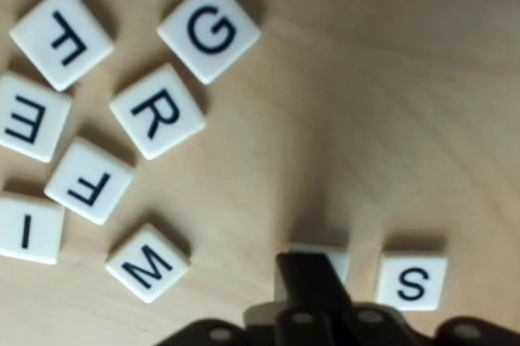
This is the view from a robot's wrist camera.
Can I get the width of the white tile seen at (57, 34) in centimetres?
1.9 cm
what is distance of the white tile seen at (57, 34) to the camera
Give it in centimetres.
14.2 cm
